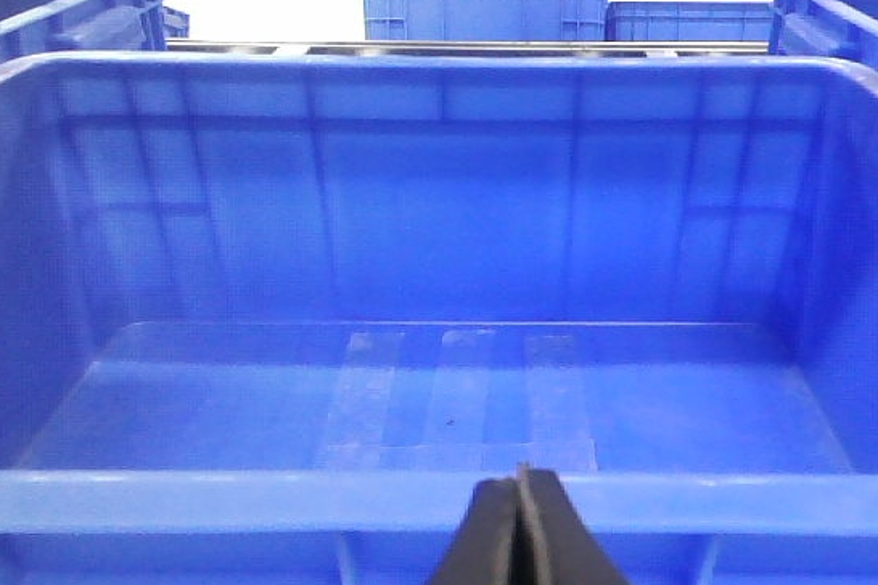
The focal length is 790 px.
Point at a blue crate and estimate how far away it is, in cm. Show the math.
Pixel: (414, 5)
Opposite edges: (365, 4), (605, 7)
Size in the image = √((605 − 365)² + (7 − 4)²) = 240 px
Real size ≈ 43.0 cm
Distance from the camera = focal length × real size ÷ size in the image = 790 × 43.0 ÷ 240 = 141.5 cm
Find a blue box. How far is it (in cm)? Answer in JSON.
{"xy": [832, 5], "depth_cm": 56.8}
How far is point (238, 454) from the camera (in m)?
0.392
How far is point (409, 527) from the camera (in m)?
0.139
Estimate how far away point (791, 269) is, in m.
0.456
